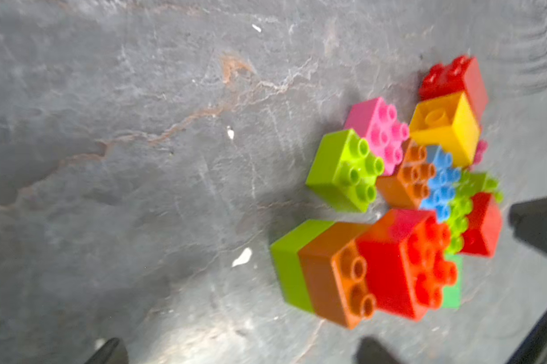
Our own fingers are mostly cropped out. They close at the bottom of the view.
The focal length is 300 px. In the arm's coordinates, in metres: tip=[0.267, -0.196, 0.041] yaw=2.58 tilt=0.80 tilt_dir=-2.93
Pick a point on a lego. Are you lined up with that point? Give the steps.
Lego: pixel (403, 260)
Going straight down, the gripper lands at: (189, 320)
Error right in the picture ≈ 0.058 m
Error up in the picture ≈ 0.026 m
Picture right, in the arm's axes = (cos(yaw), sin(yaw)) = (cos(2.58), sin(2.58)) = (-0.846, 0.533)
Picture up, in the arm's axes = (-sin(yaw), cos(yaw)) = (-0.533, -0.846)
Move = error right × picture right + error up × picture up = 0.058 × (-0.846, 0.533) + 0.026 × (-0.533, -0.846) = (-0.063, 0.009) m
Target = tip + move = (0.267, -0.196) + (-0.063, 0.009) = (0.204, -0.187) m
Distance to move = √((-0.063)² + 0.009²) = 0.064 m
Lined up (within 0.02 m)? 0.064 ≥ 0.02, so no
